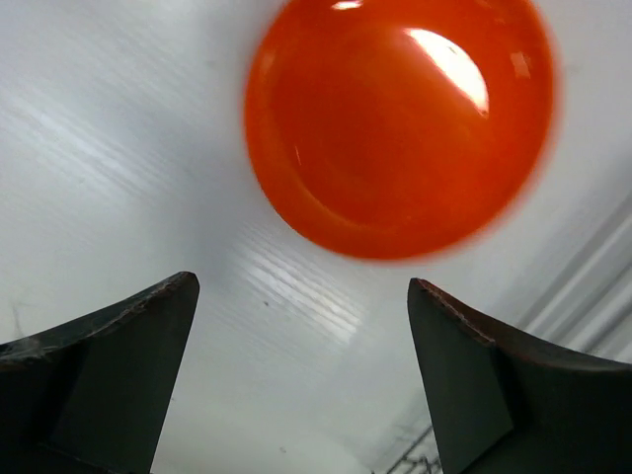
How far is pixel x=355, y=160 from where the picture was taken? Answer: Roughly 0.223 m from the viewpoint.
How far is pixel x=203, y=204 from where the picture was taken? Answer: Roughly 0.223 m from the viewpoint.
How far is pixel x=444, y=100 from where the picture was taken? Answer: Roughly 0.214 m from the viewpoint.
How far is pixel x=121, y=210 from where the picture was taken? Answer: Roughly 0.216 m from the viewpoint.
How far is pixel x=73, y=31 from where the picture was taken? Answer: Roughly 0.173 m from the viewpoint.
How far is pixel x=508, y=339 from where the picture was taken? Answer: Roughly 0.085 m from the viewpoint.
